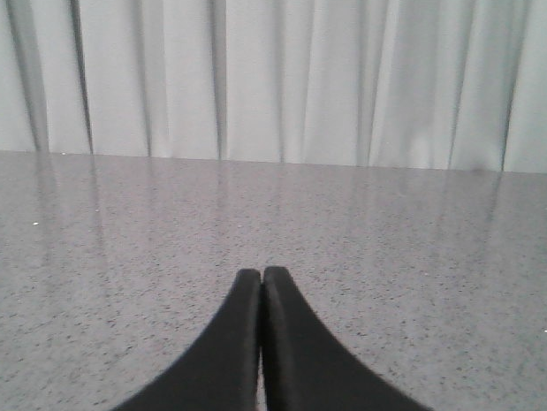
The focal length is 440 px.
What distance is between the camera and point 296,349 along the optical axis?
0.259 ft

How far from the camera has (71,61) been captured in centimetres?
76.2

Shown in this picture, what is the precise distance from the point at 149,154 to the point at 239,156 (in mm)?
173

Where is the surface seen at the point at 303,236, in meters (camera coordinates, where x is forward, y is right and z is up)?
(0.491, 0.033, -0.035)

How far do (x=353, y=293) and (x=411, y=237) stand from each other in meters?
0.152

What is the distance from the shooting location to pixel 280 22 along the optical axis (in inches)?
28.75

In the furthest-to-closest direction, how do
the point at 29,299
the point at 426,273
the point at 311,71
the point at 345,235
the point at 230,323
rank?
the point at 311,71, the point at 345,235, the point at 426,273, the point at 29,299, the point at 230,323

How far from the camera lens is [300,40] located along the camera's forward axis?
73.7 centimetres

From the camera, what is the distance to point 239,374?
0.070m

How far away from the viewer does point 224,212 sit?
21.75 inches

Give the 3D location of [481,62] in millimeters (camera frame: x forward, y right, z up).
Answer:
(729, 343, 238)

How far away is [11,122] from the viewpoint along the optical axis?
811 millimetres

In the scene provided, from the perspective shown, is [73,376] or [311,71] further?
[311,71]

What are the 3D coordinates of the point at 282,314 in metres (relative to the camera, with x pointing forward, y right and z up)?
(0.091, 0.002, -0.022)

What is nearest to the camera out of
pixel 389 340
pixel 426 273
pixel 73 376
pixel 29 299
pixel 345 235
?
pixel 73 376

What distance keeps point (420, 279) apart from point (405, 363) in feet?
0.407

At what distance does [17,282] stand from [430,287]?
14.31 inches

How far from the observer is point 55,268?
15.91 inches

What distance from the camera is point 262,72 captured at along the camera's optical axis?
2.456ft

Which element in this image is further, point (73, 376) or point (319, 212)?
point (319, 212)

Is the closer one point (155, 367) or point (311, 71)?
point (155, 367)

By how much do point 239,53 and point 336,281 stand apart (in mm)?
485

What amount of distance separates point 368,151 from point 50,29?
602 mm
